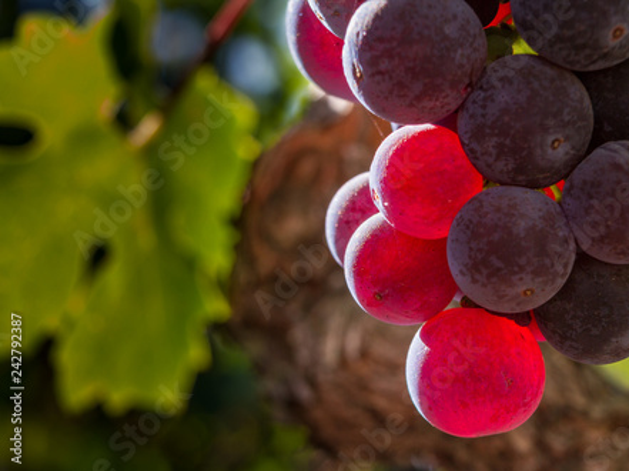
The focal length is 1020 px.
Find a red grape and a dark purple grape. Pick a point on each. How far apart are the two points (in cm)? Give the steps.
Red grape: at (474, 373), depth: about 13.4 cm
Dark purple grape: at (527, 122), depth: about 12.5 cm
Difference in the image plane: about 3.3 cm
Depth difference = 13.4 - 12.5 = 0.9 cm
Straight-line distance = sqrt(difference in the image plane^2 + depth difference^2) = sqrt(3.3^2 + 0.9^2) = 3.4 cm
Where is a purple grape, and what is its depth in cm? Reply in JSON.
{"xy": [605, 310], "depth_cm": 13.0}
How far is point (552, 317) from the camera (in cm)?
13.4
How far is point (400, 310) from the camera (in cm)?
14.0
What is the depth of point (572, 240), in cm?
12.9
